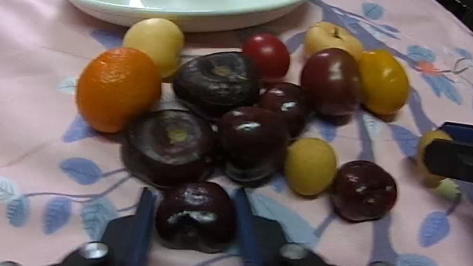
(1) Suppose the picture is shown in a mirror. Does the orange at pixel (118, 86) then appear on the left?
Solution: no
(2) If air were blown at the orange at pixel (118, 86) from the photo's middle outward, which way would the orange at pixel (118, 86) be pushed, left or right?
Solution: left
